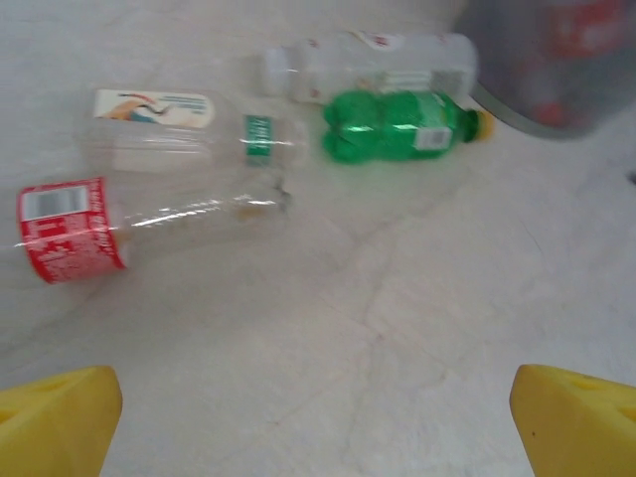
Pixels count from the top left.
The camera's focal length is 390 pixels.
Q1. Of the gripper's left or right sides in the wrist camera view, which one lacks the yellow cap at x=485, y=125?
A: left
B: right
A1. A: left

Q2. Suppose a robot must pull the yellow cap at x=485, y=125, not push it, so it lines up with the image centre. Which side of the yellow cap at x=485, y=125 should the gripper hold, right or left?
A: right
B: left
A2. B: left

